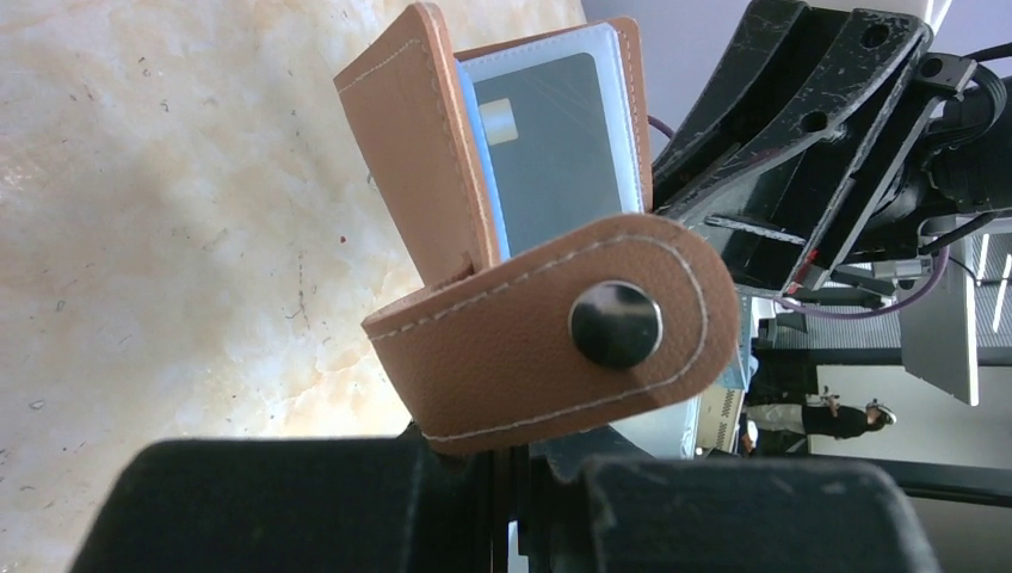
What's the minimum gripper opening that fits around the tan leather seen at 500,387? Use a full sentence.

The breadth of the tan leather seen at 500,387 is about 0.9 inches.

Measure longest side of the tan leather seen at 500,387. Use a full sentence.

The true length of the tan leather seen at 500,387, not its pixel size, is 1.8 inches.

